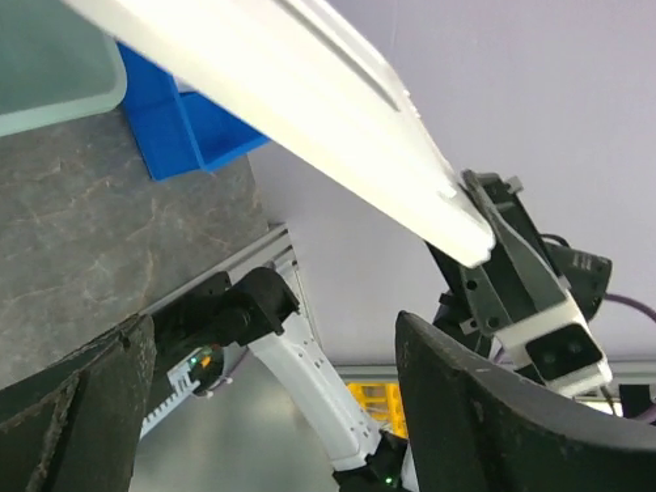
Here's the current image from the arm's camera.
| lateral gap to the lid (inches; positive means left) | 0.6 |
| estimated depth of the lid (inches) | 6.6 |
